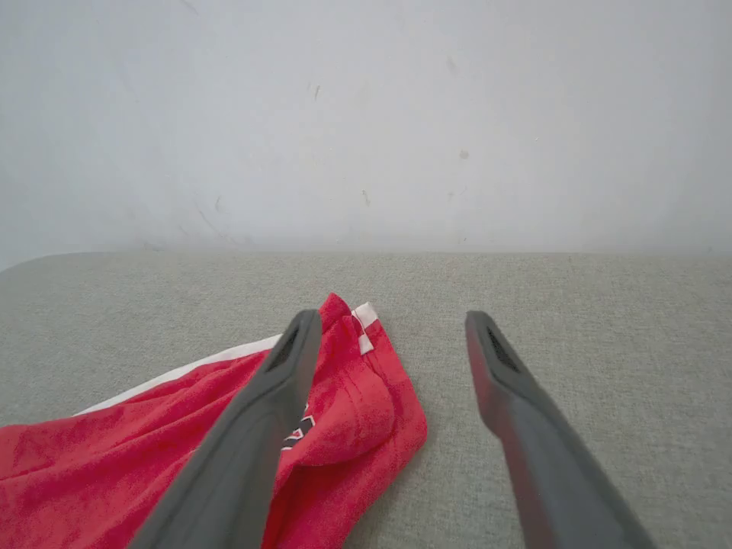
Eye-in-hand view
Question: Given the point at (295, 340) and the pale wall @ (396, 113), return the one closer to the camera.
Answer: That's the point at (295, 340).

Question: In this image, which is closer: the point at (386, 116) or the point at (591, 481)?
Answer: The point at (591, 481) is nearer.

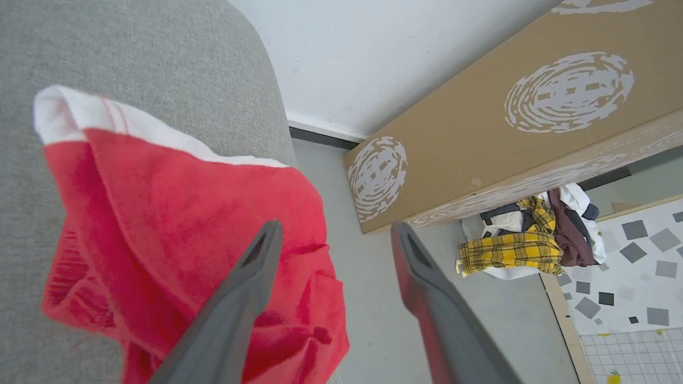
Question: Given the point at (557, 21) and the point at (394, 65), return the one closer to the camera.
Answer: That's the point at (557, 21).

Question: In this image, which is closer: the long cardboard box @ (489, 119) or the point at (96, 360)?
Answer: The point at (96, 360) is nearer.

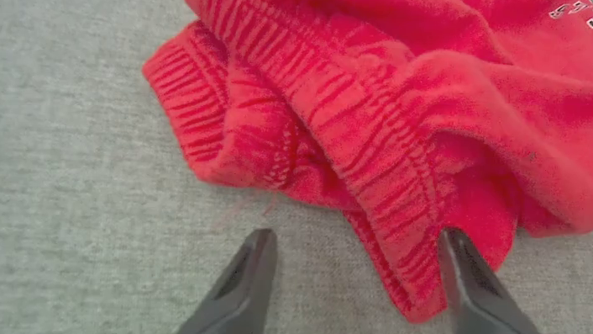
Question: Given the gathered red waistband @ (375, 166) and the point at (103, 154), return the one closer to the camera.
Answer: That's the gathered red waistband @ (375, 166).

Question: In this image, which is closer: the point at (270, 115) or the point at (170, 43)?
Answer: The point at (270, 115) is nearer.

